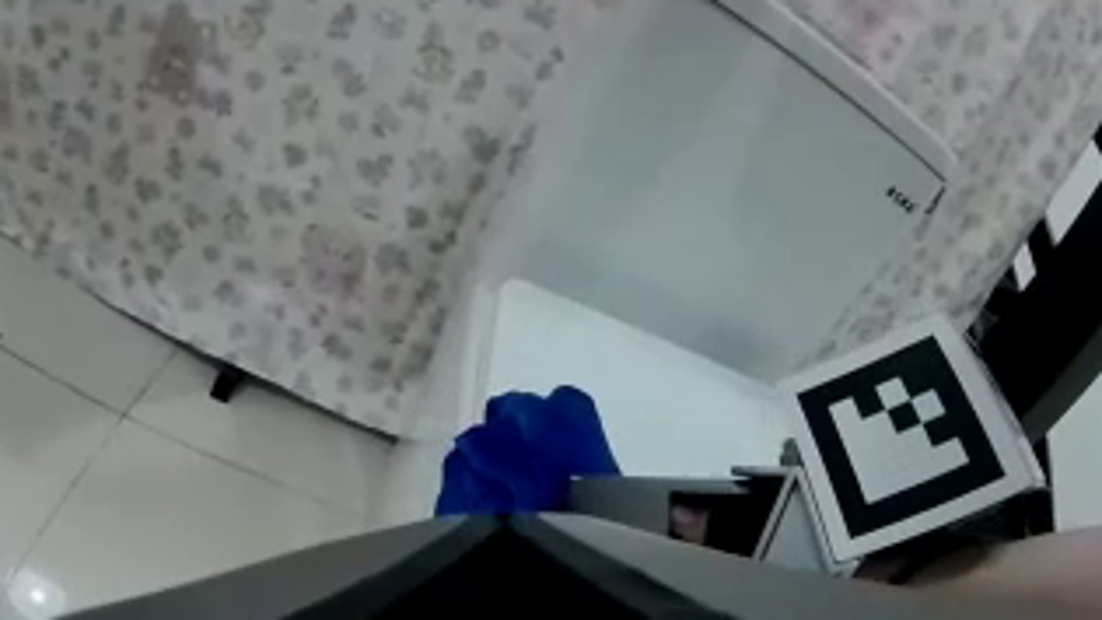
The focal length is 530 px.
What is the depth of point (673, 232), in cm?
41.9
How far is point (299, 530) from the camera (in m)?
0.559
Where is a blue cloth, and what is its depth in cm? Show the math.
Position in the image: (533, 443)
Edges: (450, 452), (607, 446)
Size in the image = √((607 - 450)² + (452 - 446)²) = 157 px
Real size ≈ 8.0 cm
Distance from the camera = focal length · real size / size in the image = 530 · 8.0 / 157 = 27.0 cm
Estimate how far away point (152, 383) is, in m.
0.596
